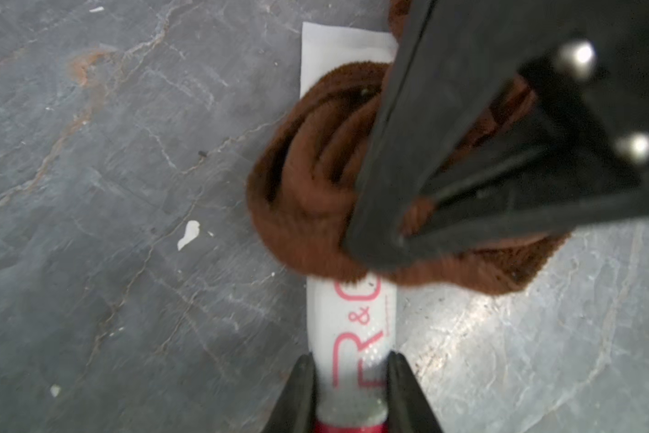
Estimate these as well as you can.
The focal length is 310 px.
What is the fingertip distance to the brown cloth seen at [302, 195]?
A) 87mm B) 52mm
B) 52mm
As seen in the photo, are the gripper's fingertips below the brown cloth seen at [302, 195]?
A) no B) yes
B) yes
